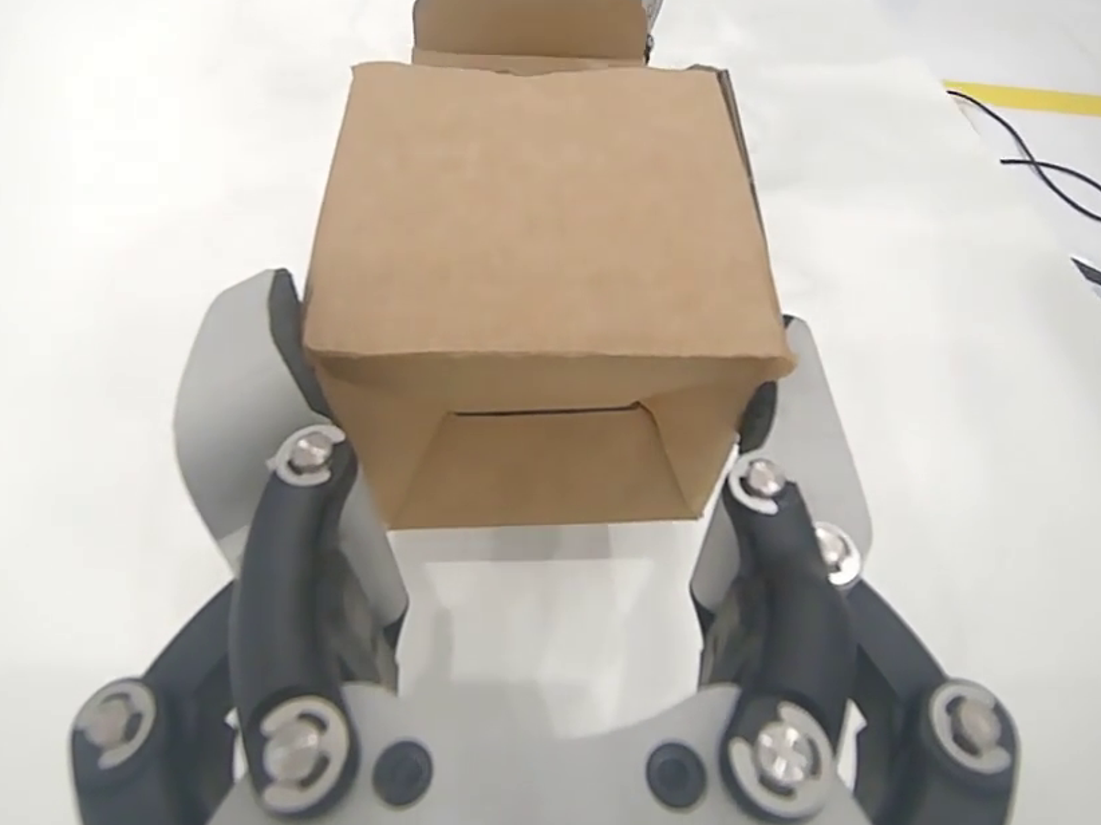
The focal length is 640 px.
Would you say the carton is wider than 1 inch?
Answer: yes
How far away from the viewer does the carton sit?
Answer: 4.3 inches
